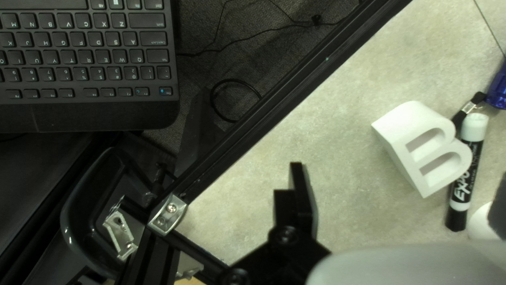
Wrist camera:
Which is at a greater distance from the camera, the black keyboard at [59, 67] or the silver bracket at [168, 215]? black keyboard
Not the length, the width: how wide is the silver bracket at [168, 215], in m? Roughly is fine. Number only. 0.02
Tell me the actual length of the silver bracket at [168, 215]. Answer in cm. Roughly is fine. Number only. 4
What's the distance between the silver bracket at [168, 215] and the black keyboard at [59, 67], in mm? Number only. 245
